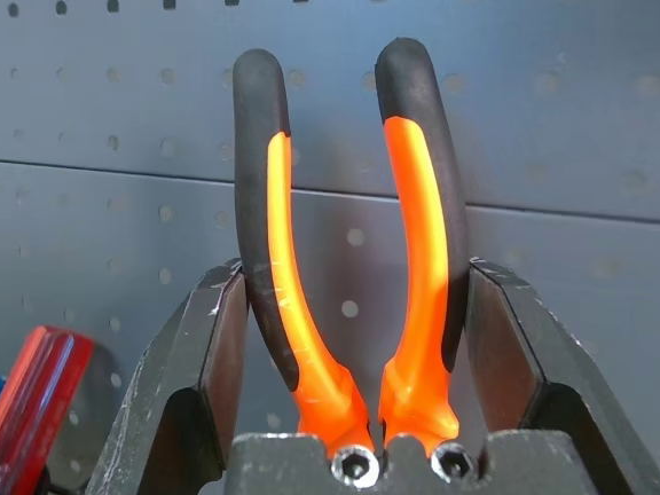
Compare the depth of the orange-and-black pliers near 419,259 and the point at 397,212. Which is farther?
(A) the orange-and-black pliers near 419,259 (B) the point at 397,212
B
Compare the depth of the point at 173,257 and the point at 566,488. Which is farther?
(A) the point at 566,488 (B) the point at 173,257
B
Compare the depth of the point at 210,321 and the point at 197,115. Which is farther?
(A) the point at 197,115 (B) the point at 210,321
A
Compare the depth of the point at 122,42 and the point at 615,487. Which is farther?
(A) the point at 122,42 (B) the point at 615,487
A
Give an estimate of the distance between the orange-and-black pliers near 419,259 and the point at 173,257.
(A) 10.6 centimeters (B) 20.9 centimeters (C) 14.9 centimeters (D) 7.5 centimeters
A
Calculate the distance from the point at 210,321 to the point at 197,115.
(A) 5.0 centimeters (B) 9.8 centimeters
B
